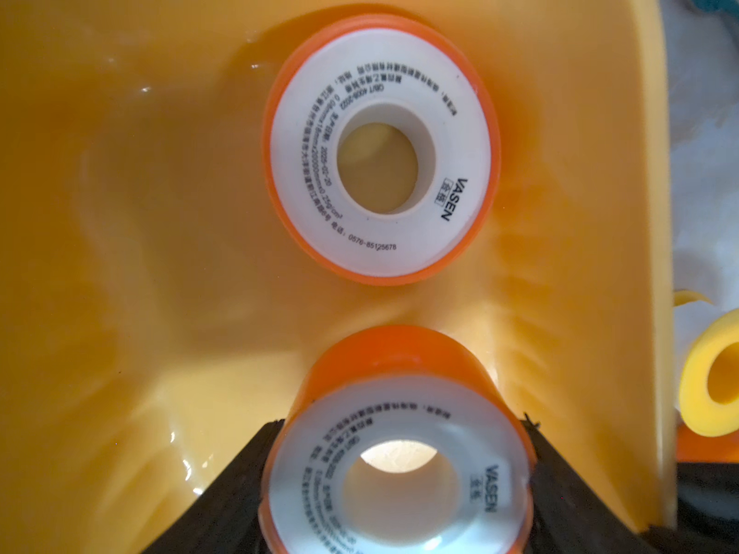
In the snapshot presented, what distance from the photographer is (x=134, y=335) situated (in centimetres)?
11.5

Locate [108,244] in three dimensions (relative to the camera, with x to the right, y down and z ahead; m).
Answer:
(-0.085, -0.010, 0.109)

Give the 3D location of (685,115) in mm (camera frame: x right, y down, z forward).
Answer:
(134, -64, 119)

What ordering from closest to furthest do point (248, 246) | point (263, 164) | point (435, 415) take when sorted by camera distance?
point (435, 415) → point (263, 164) → point (248, 246)

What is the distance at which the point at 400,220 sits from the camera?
0.319 ft

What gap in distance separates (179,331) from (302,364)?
0.044 m

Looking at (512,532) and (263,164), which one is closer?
(512,532)

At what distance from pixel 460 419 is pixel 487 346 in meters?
0.070

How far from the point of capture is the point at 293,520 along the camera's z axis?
0.071m

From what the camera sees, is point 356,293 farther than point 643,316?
Yes

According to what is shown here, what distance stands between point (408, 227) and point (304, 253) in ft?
0.135

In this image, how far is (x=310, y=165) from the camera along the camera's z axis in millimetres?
91

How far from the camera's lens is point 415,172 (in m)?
0.115

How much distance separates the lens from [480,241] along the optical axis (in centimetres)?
12.1

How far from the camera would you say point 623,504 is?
91 millimetres

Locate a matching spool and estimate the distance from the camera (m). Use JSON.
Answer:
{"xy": [302, 143], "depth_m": 0.090}

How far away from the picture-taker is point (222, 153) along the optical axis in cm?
10.8

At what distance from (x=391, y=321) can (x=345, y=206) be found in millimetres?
50
